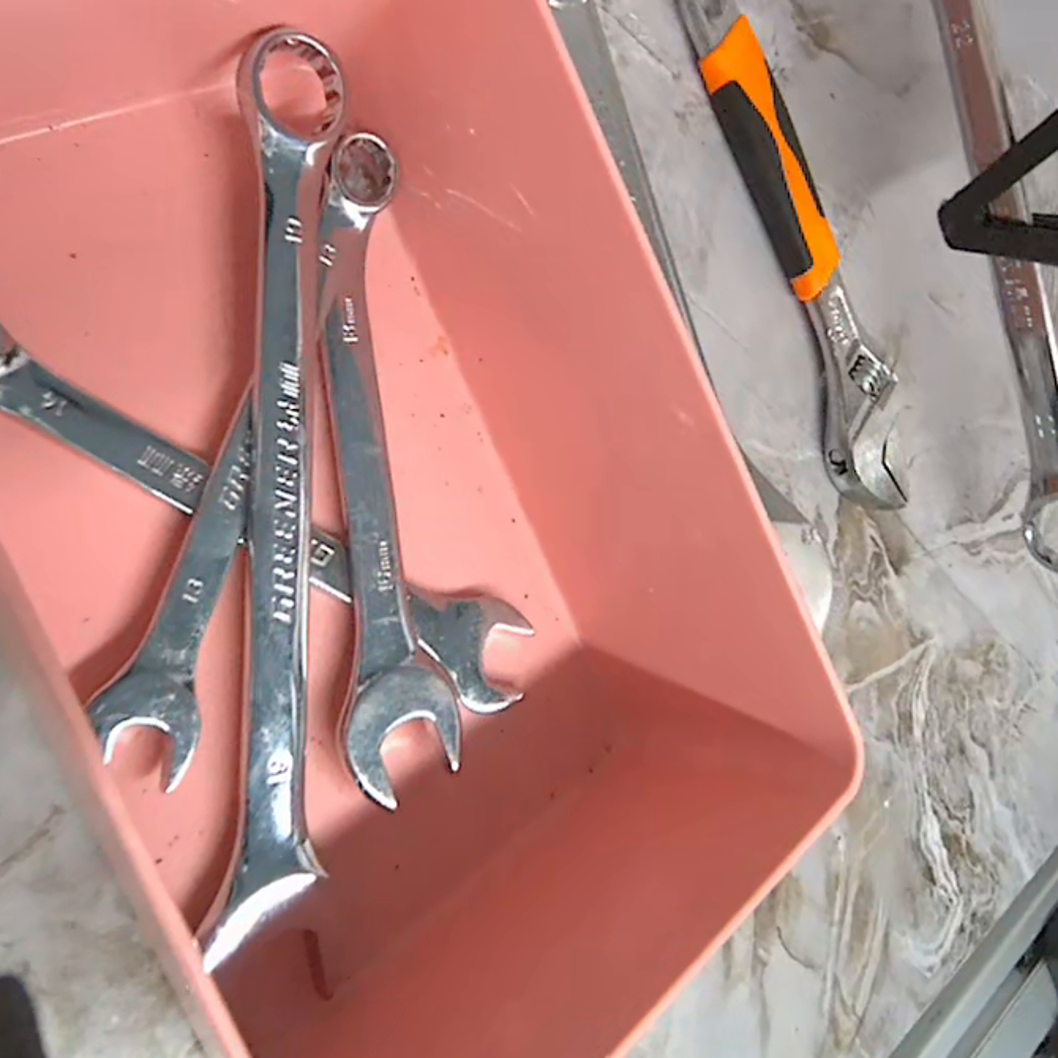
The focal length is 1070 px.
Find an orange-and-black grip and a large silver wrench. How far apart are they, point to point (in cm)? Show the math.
Orange-and-black grip: at (733, 73), depth ≈ 38.9 cm
Large silver wrench: at (270, 875), depth ≈ 24.9 cm
Gap across the image ≈ 25.4 cm
Depth gap = 38.9 - 24.9 = 14.0 cm
Straight-line distance = √(gap across the image² + depth gap²) = √(25.4² + 14.0²) = 29.0 cm
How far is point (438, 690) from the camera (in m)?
0.279
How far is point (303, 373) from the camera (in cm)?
26.8
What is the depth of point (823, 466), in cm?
40.0
